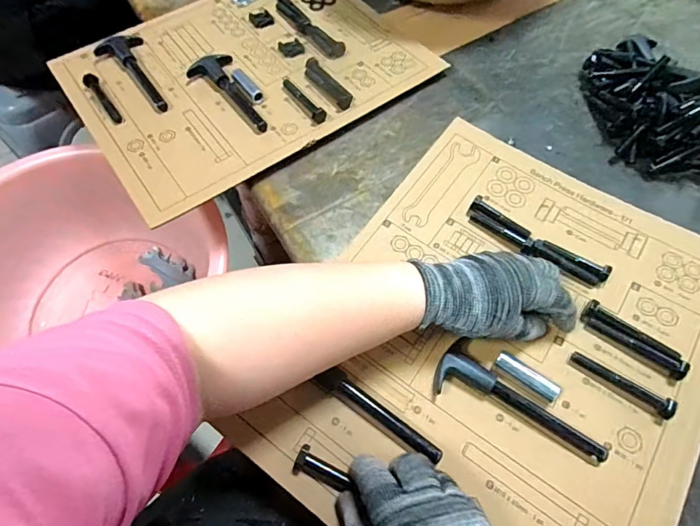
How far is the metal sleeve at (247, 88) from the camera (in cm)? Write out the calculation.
Opposite edges: (233, 69), (262, 102)
Physical span ~ 5.0 cm
Apparent span = sqrt((262 - 233)**2 + (102 - 69)**2) = 44 px
Focal length ~ 430 px
Distance = focal length * physical span / apparent span = 430 * 5.0 / 44 = 48.9 cm
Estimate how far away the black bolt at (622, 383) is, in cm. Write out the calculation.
Opposite edges: (569, 359), (675, 413)
Physical span ~ 9.2 cm
Apparent span = sqrt((675 - 569)**2 + (413 - 359)**2) = 119 px
Distance = focal length * physical span / apparent span = 430 * 9.2 / 119 = 33.2 cm
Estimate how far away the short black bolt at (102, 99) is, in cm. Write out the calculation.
Opposite edges: (85, 74), (122, 122)
Physical span ~ 6.8 cm
Apparent span = sqrt((122 - 85)**2 + (122 - 74)**2) = 61 px
Distance = focal length * physical span / apparent span = 430 * 6.8 / 61 = 47.9 cm
